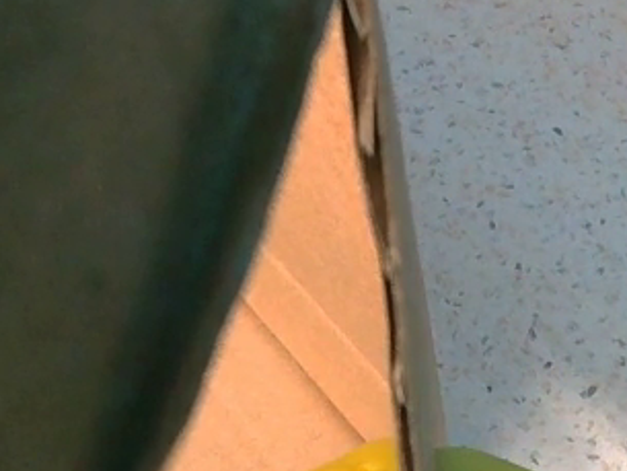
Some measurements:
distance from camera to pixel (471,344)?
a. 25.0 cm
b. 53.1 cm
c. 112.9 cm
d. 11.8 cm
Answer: a. 25.0 cm
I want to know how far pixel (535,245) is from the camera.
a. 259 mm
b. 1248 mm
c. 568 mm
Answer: a. 259 mm
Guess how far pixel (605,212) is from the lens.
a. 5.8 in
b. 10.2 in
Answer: b. 10.2 in
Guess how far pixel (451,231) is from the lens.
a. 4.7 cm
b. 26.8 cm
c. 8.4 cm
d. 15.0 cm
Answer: b. 26.8 cm
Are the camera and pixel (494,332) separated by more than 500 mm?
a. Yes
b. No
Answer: b. No
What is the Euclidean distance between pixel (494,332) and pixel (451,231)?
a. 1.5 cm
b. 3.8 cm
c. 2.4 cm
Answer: b. 3.8 cm
